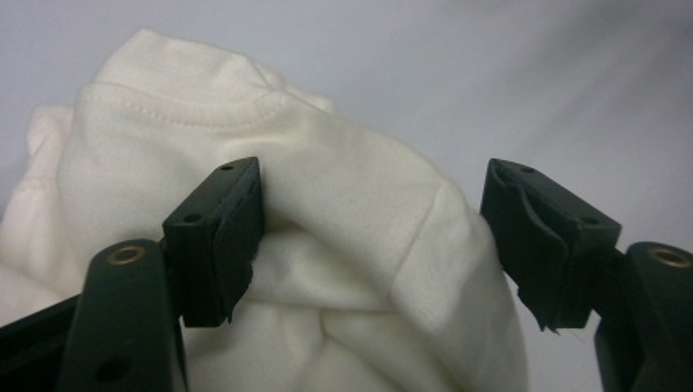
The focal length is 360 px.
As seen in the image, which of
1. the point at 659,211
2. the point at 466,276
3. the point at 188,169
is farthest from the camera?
the point at 659,211

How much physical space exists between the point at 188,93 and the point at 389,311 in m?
0.092

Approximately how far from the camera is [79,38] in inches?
6.30

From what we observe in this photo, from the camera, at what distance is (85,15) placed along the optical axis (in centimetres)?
16.4

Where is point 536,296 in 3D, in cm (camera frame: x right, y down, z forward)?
(4.2, 2.2, 7.8)

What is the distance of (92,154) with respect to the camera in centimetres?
10.3

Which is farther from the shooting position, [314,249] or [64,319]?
[314,249]

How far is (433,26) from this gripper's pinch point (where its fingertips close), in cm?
12.8

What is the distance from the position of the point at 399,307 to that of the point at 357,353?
2.3 cm

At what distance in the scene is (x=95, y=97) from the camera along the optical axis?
0.108m

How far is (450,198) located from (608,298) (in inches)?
1.50

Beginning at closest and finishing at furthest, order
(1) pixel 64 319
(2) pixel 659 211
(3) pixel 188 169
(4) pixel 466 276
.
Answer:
(1) pixel 64 319
(4) pixel 466 276
(3) pixel 188 169
(2) pixel 659 211

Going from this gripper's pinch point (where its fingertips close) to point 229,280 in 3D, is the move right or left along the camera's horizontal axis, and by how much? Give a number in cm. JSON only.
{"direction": "left", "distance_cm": 3.0}

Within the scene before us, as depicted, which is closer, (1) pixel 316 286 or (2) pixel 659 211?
(1) pixel 316 286

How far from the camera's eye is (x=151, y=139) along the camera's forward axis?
108mm

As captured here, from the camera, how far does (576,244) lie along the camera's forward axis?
0.226ft

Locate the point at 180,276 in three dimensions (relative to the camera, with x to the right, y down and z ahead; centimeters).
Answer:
(-3.3, 1.6, 7.1)

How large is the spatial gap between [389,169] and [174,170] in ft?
0.213

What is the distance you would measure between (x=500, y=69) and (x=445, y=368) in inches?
6.17

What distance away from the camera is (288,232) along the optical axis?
0.104 metres

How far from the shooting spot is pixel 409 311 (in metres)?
0.085

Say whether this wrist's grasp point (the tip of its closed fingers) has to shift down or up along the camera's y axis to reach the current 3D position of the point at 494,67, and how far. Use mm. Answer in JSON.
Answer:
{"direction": "up", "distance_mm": 63}

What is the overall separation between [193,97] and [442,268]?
3.66 inches

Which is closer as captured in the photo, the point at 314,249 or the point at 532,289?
the point at 532,289

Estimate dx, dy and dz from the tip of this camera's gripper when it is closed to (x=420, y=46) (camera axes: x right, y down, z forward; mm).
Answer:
(34, -74, 78)

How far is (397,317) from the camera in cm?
9.2

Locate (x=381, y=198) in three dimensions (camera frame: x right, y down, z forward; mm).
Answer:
(9, 1, 92)
